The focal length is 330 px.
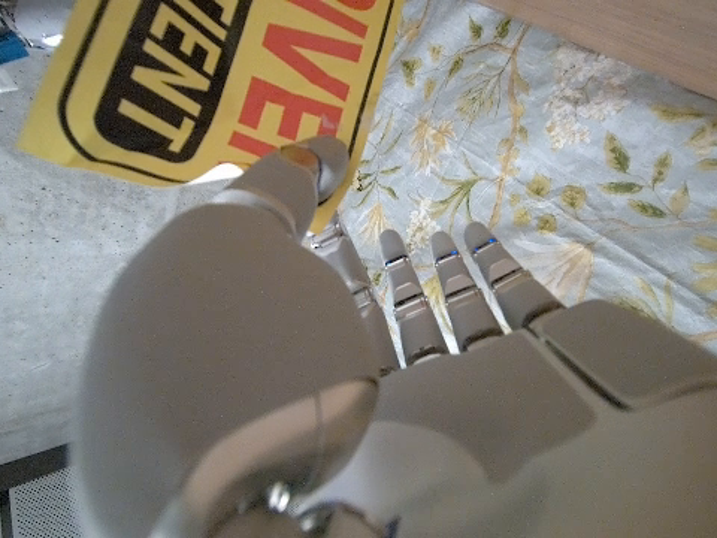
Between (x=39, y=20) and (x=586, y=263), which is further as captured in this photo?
(x=586, y=263)

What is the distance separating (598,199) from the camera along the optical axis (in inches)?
15.49

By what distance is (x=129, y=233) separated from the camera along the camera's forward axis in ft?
3.051

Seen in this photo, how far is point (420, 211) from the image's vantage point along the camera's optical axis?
1.985ft

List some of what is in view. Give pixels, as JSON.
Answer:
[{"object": "yellow bumper sticker", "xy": [215, 82]}]

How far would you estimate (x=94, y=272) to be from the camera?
93.8cm

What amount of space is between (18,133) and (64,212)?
17.2 centimetres

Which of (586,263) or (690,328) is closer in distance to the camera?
(690,328)

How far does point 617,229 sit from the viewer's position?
0.374m

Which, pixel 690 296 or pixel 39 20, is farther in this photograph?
pixel 690 296

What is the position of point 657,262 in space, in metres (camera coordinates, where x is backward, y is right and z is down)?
(-0.340, 0.332, -0.007)

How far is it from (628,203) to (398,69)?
1.496 feet

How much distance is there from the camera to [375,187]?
2.258ft

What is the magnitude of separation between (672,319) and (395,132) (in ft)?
1.667

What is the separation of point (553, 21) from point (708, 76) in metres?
0.180

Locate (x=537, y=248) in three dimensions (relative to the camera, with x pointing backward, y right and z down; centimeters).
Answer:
(-43.7, 24.7, -2.5)

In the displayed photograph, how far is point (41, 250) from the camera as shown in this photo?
83.4 centimetres

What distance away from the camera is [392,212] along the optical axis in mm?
658
